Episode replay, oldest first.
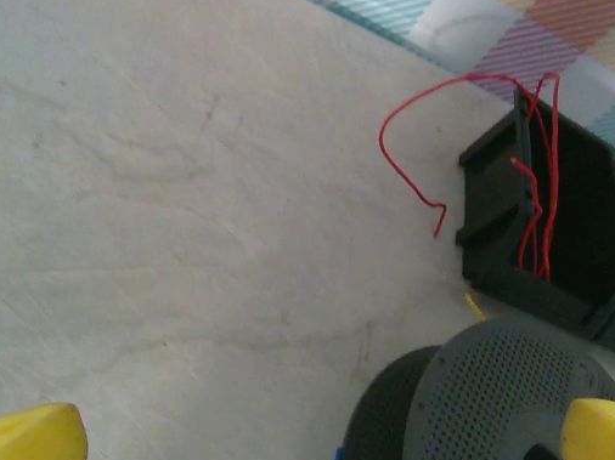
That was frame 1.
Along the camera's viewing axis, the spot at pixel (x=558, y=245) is 438mm out.
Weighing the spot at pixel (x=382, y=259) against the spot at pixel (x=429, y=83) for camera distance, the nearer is the spot at pixel (x=382, y=259).
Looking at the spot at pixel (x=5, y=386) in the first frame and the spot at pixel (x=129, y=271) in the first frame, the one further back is the spot at pixel (x=129, y=271) in the first frame.
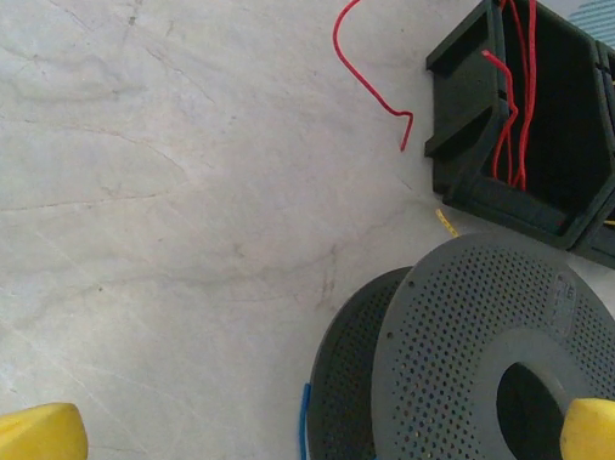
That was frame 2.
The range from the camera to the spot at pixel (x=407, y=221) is 337mm.
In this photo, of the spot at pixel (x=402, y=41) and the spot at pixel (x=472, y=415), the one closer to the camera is the spot at pixel (x=472, y=415).
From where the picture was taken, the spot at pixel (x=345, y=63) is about 367mm away.
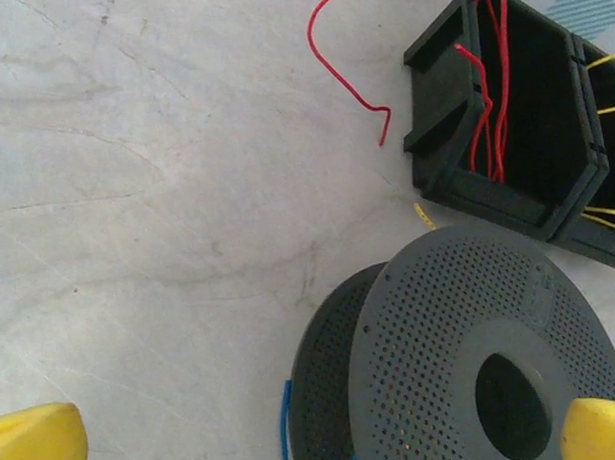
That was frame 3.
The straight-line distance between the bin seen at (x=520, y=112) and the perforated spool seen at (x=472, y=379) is 279mm.
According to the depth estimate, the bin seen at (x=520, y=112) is 418mm from the camera.
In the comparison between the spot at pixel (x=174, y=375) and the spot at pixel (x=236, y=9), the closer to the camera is the spot at pixel (x=174, y=375).
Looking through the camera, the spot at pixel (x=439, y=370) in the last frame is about 223mm away.
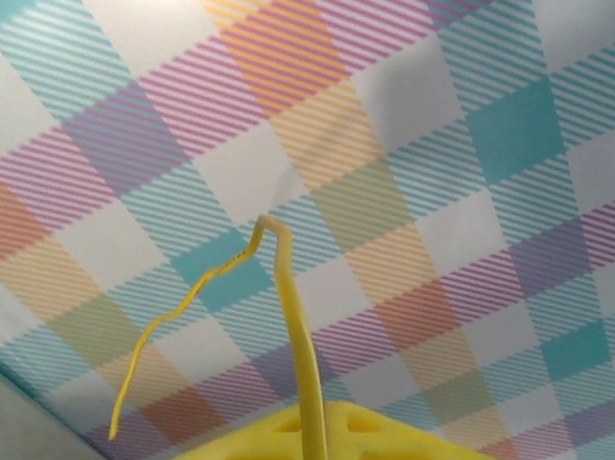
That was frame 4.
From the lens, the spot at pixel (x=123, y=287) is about 547mm away.
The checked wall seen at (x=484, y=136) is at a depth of 489mm.
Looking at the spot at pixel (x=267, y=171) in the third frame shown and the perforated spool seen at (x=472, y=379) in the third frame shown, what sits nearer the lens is the perforated spool seen at (x=472, y=379) in the third frame shown.
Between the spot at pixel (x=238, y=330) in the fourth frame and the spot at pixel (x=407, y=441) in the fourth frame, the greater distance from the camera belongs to the spot at pixel (x=238, y=330) in the fourth frame.
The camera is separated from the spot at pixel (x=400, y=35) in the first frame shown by 521mm.
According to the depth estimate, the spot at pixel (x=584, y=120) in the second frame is 372mm from the camera.
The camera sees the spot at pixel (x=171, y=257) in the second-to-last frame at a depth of 258mm.
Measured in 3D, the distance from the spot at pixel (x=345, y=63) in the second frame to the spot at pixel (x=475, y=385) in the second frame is 252mm.
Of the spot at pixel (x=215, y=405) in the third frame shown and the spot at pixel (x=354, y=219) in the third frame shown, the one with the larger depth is the spot at pixel (x=354, y=219) in the third frame shown.
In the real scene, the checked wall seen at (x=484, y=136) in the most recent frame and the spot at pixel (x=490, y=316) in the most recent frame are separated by 243mm, point to point.
